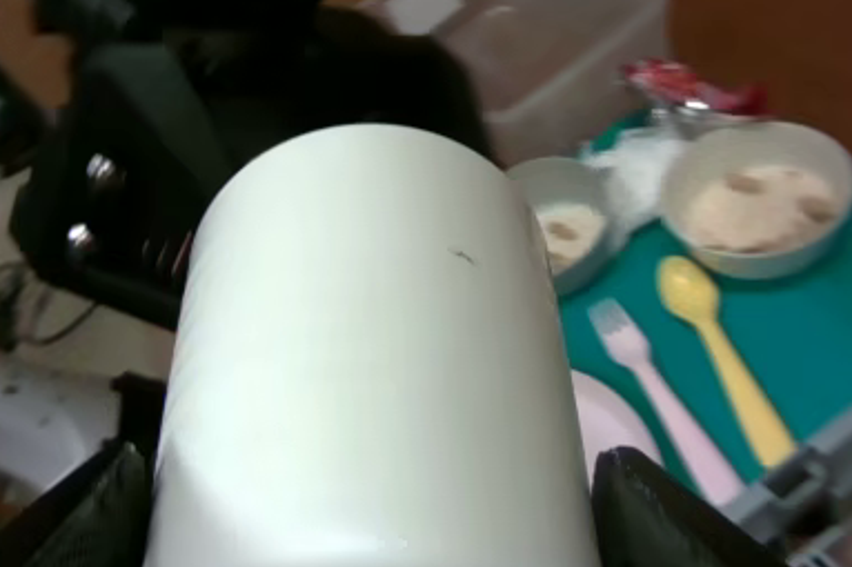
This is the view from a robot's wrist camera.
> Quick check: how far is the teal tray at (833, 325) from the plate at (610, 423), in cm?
15.0
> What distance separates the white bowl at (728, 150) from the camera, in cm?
52.5
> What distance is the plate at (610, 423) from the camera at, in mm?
463
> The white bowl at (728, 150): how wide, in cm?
12.0
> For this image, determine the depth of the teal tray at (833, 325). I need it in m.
0.447
